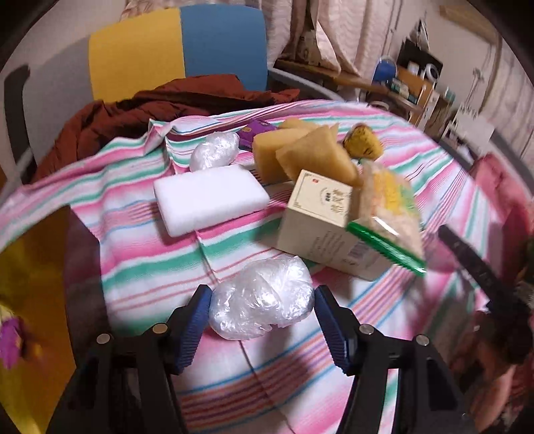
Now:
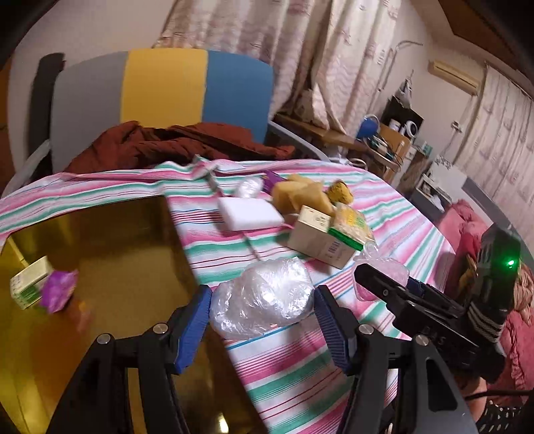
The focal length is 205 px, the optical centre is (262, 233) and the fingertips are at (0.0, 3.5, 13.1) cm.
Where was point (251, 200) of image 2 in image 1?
[213, 172]
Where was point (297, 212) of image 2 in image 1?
[293, 181]
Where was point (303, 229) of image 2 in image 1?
[302, 220]
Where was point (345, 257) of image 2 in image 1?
[380, 267]
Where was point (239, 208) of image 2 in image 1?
[184, 195]
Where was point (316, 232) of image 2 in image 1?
[326, 227]
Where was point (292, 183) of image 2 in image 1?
[282, 132]
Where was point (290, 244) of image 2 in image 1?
[281, 243]
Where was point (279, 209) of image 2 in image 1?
[263, 177]
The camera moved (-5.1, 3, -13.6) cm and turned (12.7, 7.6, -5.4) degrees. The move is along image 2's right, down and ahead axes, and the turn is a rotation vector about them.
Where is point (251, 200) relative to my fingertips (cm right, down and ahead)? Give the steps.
Match in image 1: (213, 172)
Lens distortion: small
With the camera's turn undone = (213, 172) rotated by (-12.7, -7.6, 5.4) degrees = (190, 212)
Disparity in x = 190 - 251 = -61 px
Pixels from centre = 190 - 262 = -72 px
Depth = (focal length * move right - pixels from centre * move ahead) / disparity = (205 * (-5.1) - (-72) * (-13.6)) / (-61) = (-1045.5 - 979.2) / (-61) = -2024.7 / (-61) = 33.2 cm
Right of the camera = (x - centre x) * depth / focal length = (251 - 262) * 33.2 / 205 = -1.8 cm
Down from the camera = (y - centre y) * depth / focal length = (200 - 233) * 33.2 / 205 = -5.3 cm
Offset = (right, down, depth) - fingertips = (-1.8, -5.3, 33.2) - (0.0, 3.5, 13.1) = (-1.8, -8.8, 20.1) cm
Would closing now pinch that exact spot? no
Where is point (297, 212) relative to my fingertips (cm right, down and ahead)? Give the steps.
Match in image 1: (293, 181)
Lens distortion: small
With the camera's turn undone = (293, 181) rotated by (-12.7, -7.6, 5.4) degrees = (267, 230)
Disparity in x = 267 - 297 = -30 px
Pixels from centre = 267 - 262 = 5 px
Depth = (focal length * move right - pixels from centre * move ahead) / disparity = (205 * (-5.1) - 5 * (-13.6)) / (-30) = (-1045.5 - (-68)) / (-30) = -977.5 / (-30) = 32.6 cm
Right of the camera ~ 5.8 cm
Down from the camera ~ -3.4 cm
Offset = (right, down, depth) - fingertips = (5.8, -3.4, 32.6) - (0.0, 3.5, 13.1) = (5.8, -6.9, 19.5) cm
Would closing now pinch that exact spot? no
